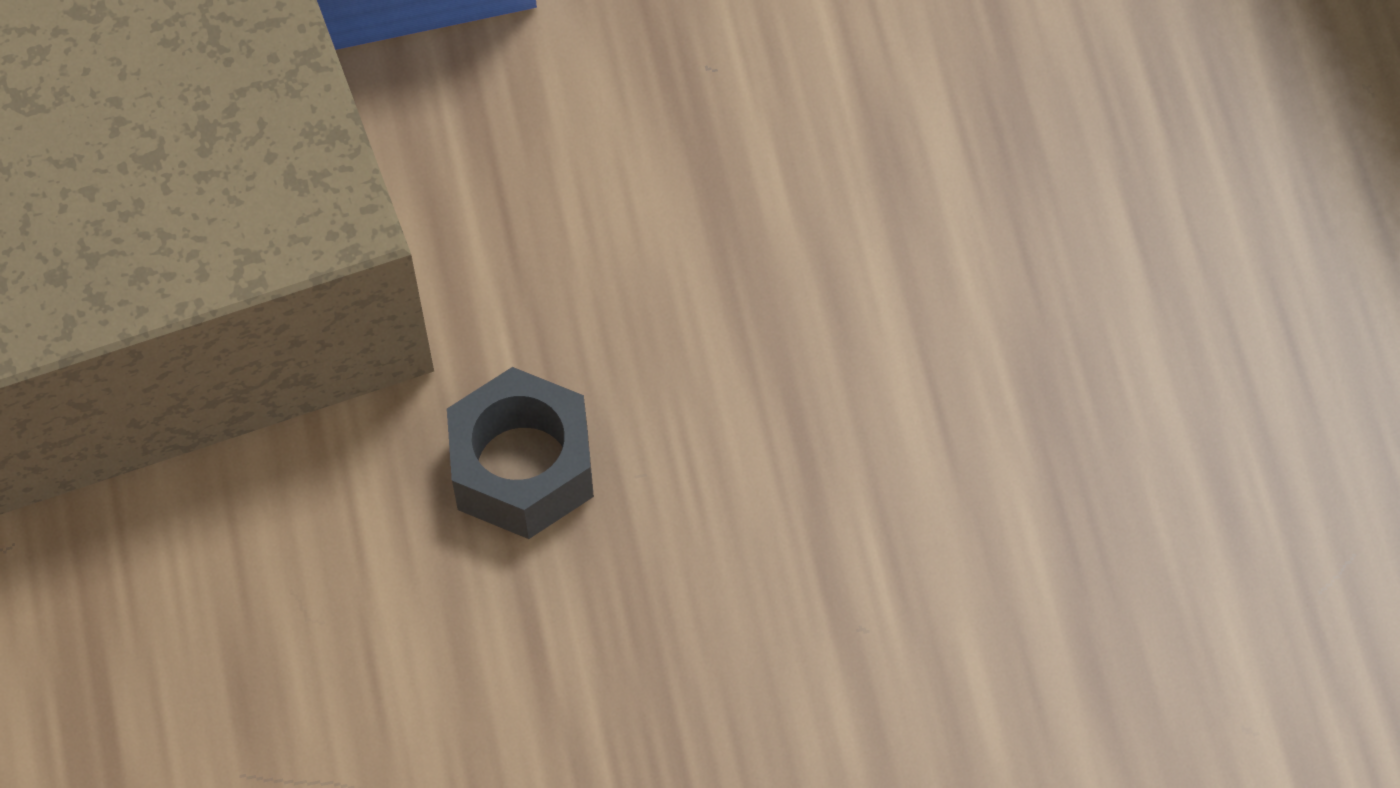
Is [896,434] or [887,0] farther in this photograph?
[887,0]

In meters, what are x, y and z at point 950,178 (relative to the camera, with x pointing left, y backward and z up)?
(-0.037, -0.518, 0.032)

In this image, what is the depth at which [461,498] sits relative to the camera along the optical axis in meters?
0.491

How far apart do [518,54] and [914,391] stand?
8.1cm

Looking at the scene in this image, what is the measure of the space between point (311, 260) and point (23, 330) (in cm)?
3.9

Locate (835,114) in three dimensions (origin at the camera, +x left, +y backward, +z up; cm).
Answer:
(-2.0, -52.3, 4.1)

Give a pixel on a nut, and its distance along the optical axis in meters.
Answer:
(500, 415), 0.496 meters

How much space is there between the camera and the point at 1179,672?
0.483 meters

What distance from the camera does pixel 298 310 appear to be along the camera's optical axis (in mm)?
476

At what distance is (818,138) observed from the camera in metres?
0.521

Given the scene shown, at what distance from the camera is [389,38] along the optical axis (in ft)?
1.739

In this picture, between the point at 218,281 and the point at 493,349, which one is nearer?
the point at 218,281

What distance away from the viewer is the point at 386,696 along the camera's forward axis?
483mm

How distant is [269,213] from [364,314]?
0.020 m

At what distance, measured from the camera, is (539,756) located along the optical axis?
0.479 metres

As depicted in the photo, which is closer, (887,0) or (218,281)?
(218,281)

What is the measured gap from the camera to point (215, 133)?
1.580 feet
